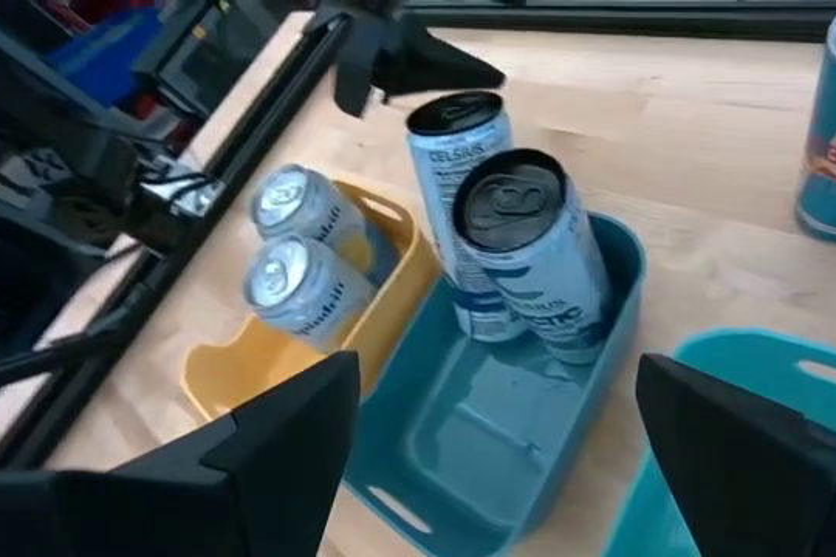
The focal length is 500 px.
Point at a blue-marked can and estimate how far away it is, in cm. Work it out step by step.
Location: (519, 215)
Opposite edges: (497, 287), (591, 230)
Size in pixels = sqrt((591 - 497)**2 + (287 - 230)**2) = 110 px
Physical size ~ 5.0 cm
Distance = focal length * physical size / size in pixels = 500 * 5.0 / 110 = 22.7 cm
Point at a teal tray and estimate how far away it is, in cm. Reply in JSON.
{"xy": [477, 412], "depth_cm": 35.1}
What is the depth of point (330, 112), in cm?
60.9
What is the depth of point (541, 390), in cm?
33.8
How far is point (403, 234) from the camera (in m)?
0.421
